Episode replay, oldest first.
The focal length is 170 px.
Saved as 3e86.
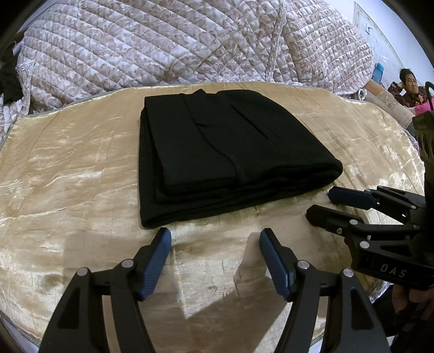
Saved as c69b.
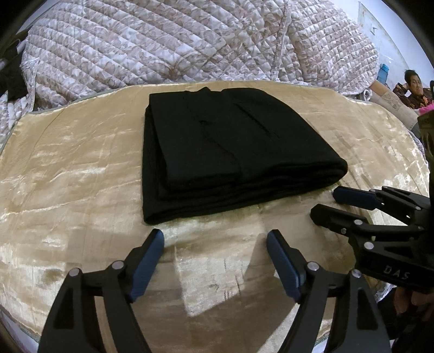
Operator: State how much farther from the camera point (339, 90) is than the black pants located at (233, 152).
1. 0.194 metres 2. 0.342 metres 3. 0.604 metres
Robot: 2
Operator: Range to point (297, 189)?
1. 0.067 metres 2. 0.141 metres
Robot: 2
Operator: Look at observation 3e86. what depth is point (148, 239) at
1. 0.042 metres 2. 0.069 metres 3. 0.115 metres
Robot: 3
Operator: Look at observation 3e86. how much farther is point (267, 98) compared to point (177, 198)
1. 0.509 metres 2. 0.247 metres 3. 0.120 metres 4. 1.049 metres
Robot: 3
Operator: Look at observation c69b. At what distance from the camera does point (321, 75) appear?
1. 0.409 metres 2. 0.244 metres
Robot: 1
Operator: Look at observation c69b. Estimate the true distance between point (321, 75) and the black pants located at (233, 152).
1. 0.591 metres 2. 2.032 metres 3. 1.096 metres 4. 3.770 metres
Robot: 1
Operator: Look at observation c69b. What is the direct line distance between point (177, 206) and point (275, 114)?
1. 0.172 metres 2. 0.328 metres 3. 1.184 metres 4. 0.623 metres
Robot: 1
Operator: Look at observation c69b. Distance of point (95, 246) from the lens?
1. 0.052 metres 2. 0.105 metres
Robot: 2
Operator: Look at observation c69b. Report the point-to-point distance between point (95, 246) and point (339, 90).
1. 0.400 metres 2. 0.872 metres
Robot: 2
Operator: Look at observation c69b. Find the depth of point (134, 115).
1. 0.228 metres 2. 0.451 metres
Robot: 1
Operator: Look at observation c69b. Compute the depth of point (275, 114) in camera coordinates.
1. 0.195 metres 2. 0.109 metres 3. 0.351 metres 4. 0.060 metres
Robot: 1
